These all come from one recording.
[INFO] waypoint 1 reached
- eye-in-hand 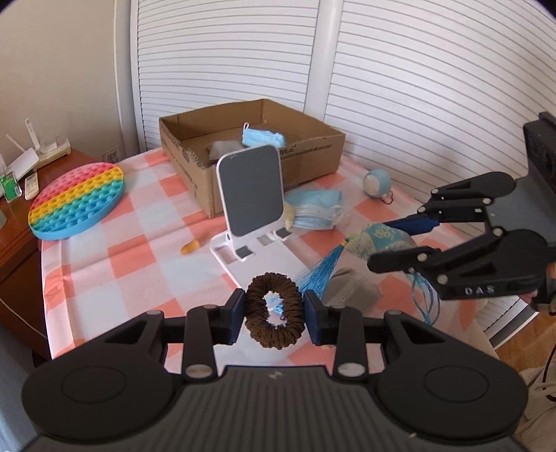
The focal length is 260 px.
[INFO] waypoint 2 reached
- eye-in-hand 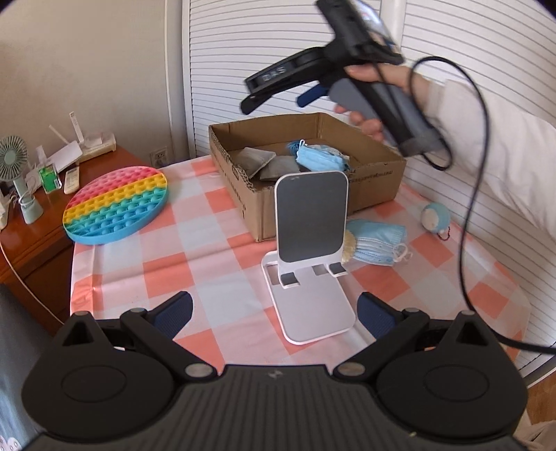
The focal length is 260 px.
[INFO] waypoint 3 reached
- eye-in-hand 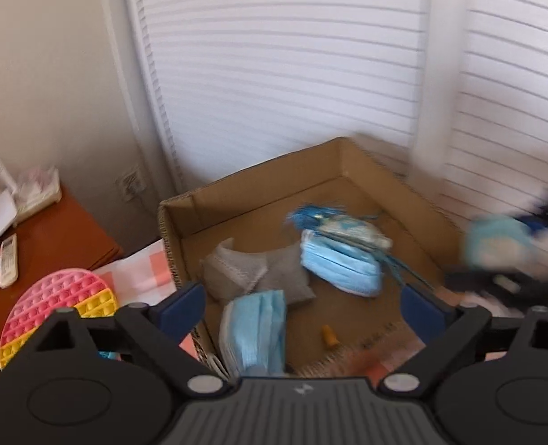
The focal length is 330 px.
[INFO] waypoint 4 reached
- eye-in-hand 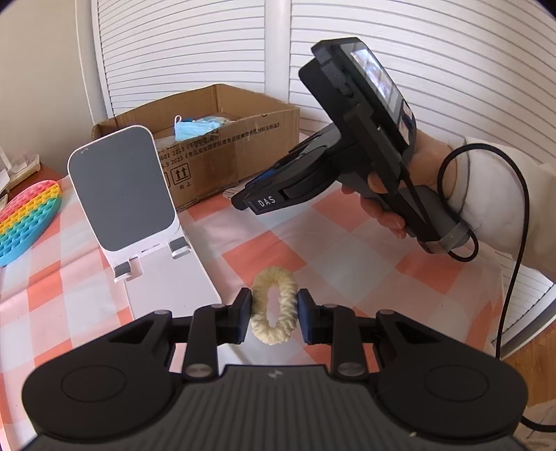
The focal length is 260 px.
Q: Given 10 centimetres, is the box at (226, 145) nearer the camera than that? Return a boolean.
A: false
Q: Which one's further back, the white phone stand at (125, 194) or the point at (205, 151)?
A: the point at (205, 151)
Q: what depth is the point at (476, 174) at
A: 14.8 centimetres
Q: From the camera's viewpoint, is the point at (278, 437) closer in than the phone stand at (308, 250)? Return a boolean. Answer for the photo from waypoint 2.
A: true
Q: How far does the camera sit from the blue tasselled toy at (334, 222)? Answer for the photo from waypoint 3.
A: 34.3 centimetres
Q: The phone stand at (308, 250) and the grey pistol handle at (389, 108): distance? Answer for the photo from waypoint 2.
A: 15.5 centimetres
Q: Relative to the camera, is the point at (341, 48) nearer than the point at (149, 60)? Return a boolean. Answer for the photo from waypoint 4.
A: true
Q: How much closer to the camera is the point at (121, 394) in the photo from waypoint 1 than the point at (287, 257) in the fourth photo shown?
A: 18.8 centimetres
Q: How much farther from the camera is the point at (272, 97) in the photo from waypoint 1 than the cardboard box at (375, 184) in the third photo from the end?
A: 25.9 centimetres
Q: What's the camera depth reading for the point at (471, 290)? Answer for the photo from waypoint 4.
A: 19.3 centimetres
